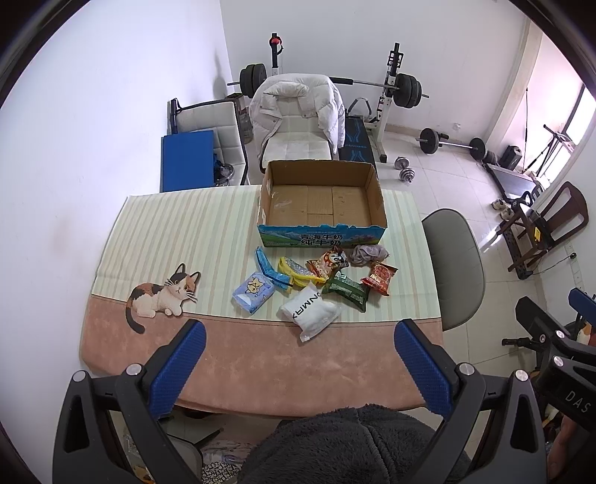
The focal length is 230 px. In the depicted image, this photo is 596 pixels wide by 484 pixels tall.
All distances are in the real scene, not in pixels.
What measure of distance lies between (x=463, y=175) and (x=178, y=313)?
251.9 centimetres

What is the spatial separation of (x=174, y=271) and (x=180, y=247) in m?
0.078

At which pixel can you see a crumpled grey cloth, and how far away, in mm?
[368, 255], 578 mm

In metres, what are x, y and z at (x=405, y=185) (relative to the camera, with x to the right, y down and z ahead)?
(0.869, -0.516, 1.668)

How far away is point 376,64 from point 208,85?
142.7 cm

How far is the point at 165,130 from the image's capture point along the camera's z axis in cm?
95.8

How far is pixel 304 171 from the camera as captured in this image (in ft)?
2.249

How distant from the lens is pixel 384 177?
1712mm

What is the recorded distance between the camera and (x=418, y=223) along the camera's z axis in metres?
0.650

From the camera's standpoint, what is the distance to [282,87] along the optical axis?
44.61 inches

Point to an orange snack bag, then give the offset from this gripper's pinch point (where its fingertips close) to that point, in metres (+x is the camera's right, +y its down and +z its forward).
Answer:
(328, 262), offset (0.075, -0.001, 0.447)

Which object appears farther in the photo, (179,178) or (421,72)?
(421,72)

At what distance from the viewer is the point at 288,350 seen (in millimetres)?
475

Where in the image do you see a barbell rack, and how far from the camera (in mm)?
[394, 86], 1396 mm

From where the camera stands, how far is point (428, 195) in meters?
1.619

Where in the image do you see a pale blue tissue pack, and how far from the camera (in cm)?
(253, 290), 53.5 cm

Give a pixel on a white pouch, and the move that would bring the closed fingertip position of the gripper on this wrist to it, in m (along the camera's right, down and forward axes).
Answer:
(311, 312), offset (0.029, 0.111, 0.380)

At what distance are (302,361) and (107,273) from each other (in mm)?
667

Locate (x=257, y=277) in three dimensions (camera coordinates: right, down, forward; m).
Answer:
(-0.101, 0.069, 0.553)

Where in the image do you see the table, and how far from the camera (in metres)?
(260,357), 0.466 metres

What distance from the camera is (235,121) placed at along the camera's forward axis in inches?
40.58

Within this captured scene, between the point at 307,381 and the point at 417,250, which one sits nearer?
the point at 307,381
